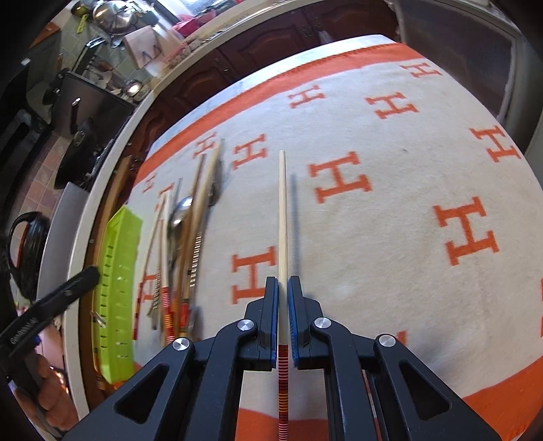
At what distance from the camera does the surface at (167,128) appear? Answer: 29.1 in
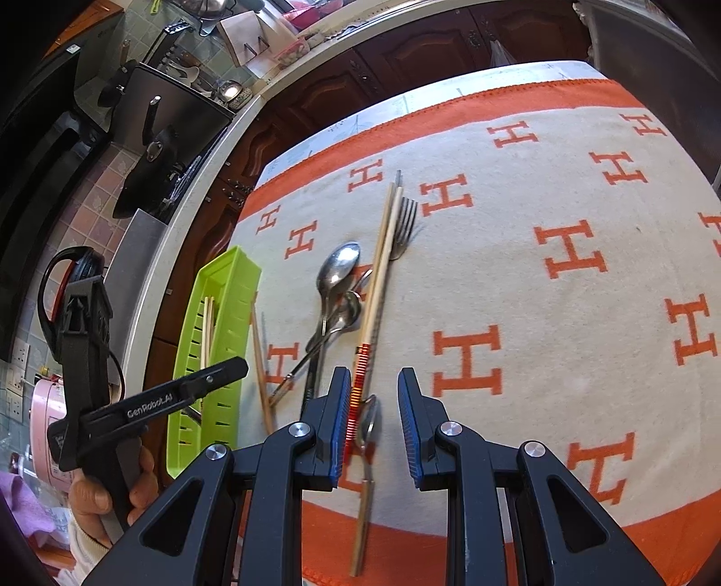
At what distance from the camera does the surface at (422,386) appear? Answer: 7.1 in
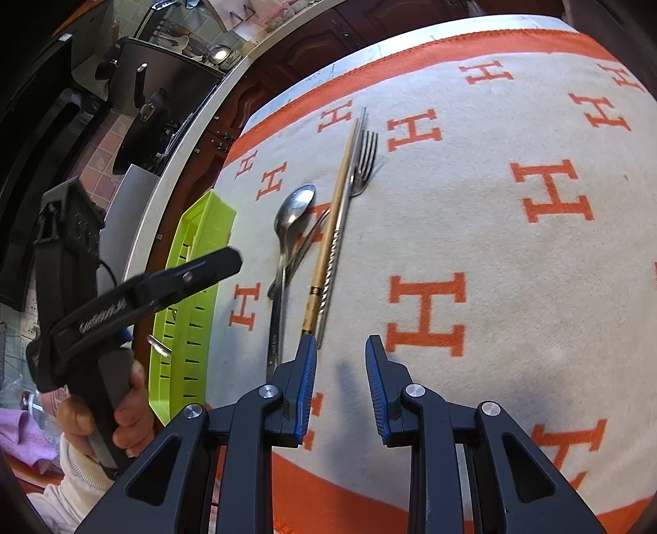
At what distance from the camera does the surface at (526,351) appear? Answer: 3.8 in
